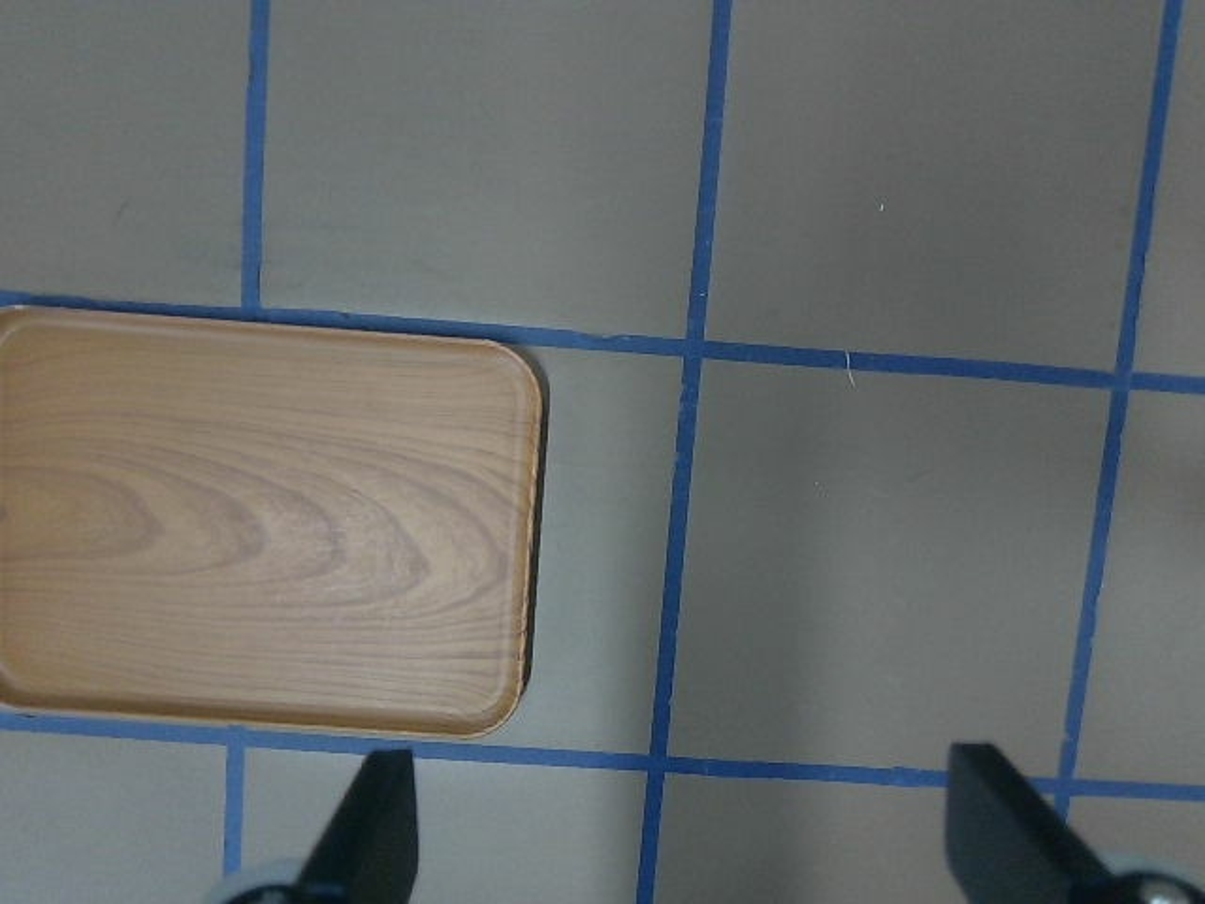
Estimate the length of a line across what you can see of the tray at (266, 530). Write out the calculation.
Real span ≈ 22.6 cm
Edges: (249, 723), (277, 327)
Apparent span = √((277 − 249)² + (723 − 327)²) = 397 px
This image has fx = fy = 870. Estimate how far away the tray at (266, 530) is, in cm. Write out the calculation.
Depth = focal length × real span / apparent span = 870 × 22.6 / 397 = 49.5 cm
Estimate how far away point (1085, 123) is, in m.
0.47
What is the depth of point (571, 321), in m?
0.48
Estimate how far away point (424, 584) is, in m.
0.49
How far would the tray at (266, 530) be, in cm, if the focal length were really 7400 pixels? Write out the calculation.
Depth = focal length × real span / apparent span = 7400 × 22.6 / 397 = 421.3 cm
